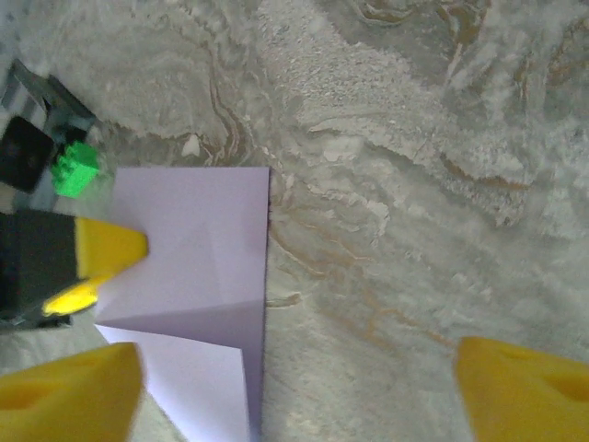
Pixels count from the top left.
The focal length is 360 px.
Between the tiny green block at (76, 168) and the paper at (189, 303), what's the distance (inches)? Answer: They're about 8.5 inches apart.
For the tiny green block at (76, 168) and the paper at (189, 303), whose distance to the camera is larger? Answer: The tiny green block.
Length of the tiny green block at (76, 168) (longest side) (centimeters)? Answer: 5.8 centimeters end to end.
